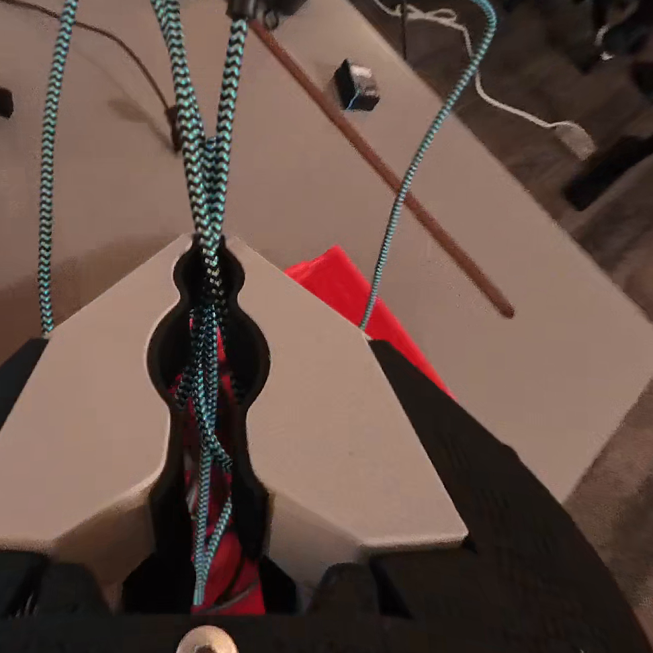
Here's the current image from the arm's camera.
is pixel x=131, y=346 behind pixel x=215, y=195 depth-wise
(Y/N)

N

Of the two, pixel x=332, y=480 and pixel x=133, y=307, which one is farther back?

Of pixel x=332, y=480 and pixel x=133, y=307, the camera is farther from pixel x=133, y=307.

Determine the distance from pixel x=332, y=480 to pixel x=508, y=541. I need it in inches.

The real-world distance between pixel x=332, y=480 and pixel x=508, y=541 is approximately 0.8 inches.

